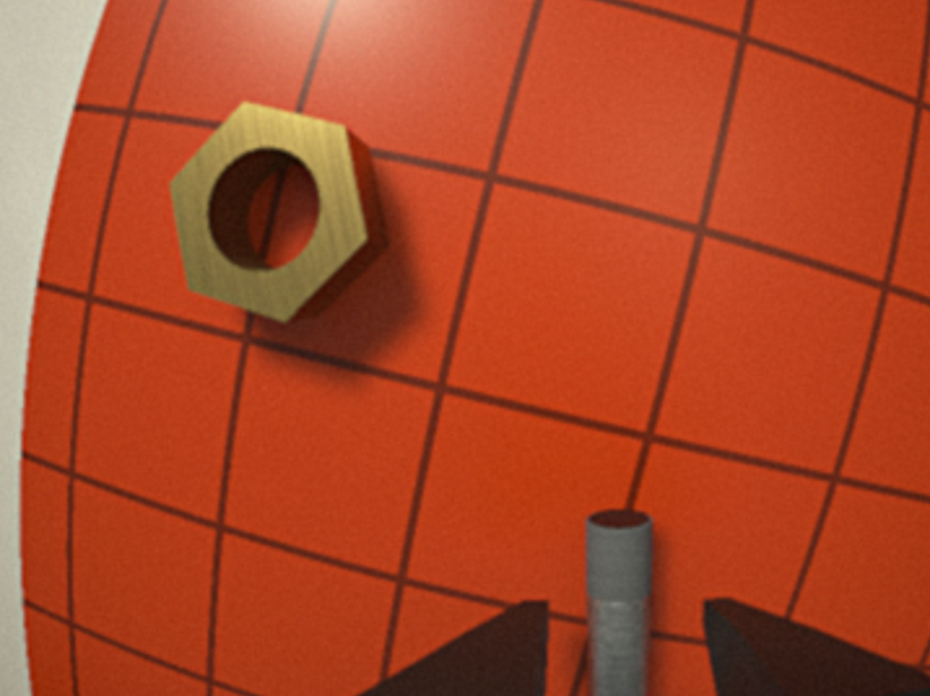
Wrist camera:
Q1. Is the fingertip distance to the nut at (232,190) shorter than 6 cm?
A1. no

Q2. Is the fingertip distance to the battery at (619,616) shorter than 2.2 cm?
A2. yes

